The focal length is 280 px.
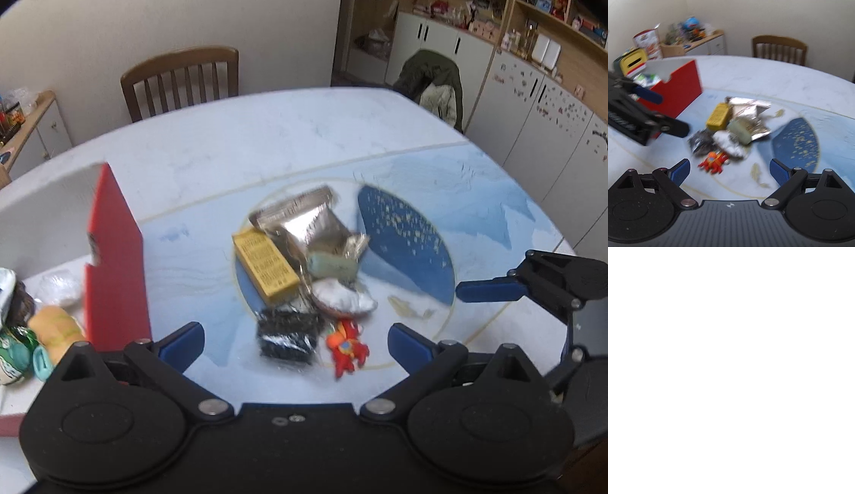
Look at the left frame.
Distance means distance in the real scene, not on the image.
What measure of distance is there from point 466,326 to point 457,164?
31.7cm

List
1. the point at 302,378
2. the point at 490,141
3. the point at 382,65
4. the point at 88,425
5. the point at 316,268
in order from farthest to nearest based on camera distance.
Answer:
the point at 382,65 → the point at 490,141 → the point at 316,268 → the point at 302,378 → the point at 88,425

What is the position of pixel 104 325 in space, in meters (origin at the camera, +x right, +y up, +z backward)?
(-0.114, -0.039, -0.136)

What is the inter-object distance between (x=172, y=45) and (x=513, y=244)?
1.20m

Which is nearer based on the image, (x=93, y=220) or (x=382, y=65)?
(x=93, y=220)

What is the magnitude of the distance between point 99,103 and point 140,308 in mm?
1074

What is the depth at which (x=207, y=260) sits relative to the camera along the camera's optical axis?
273mm

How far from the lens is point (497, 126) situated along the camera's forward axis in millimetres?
1450

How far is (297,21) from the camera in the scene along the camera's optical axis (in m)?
0.90

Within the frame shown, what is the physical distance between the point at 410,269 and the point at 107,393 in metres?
0.28

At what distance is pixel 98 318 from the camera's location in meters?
0.13

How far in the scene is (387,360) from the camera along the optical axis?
0.22 m

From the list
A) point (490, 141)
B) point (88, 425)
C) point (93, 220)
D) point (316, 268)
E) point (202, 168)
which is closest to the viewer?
point (88, 425)

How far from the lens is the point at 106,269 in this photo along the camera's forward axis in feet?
0.54

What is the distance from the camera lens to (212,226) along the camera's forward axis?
0.984 ft

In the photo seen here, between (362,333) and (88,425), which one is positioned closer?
(88,425)

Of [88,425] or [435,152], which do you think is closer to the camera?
[88,425]

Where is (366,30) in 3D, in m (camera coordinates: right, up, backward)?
(0.669, 2.269, -2.067)

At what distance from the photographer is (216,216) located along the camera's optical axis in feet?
1.01

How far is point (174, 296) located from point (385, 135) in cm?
42.1

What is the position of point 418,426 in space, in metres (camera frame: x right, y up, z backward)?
(0.027, -0.037, -0.051)

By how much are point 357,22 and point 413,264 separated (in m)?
3.08

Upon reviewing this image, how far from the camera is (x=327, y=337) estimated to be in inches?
8.87
